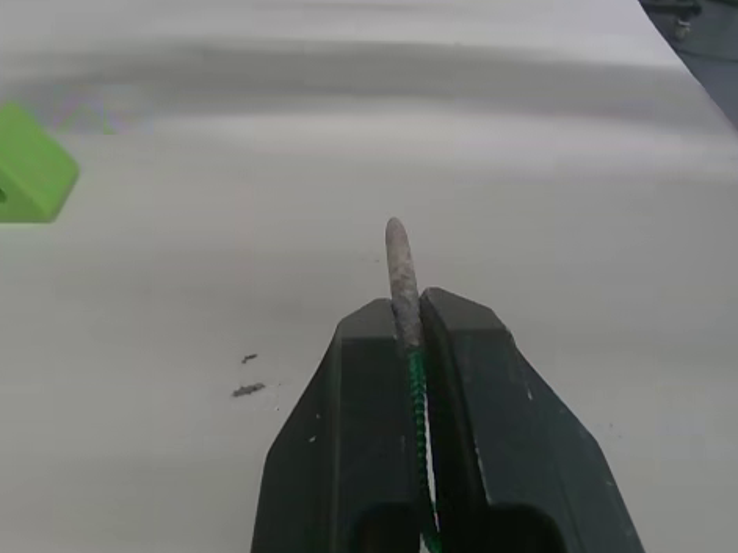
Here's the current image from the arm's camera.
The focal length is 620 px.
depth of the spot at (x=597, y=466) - 6.5 centimeters.
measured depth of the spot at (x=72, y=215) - 19.5 centimeters.
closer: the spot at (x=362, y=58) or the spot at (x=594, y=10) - The spot at (x=362, y=58).
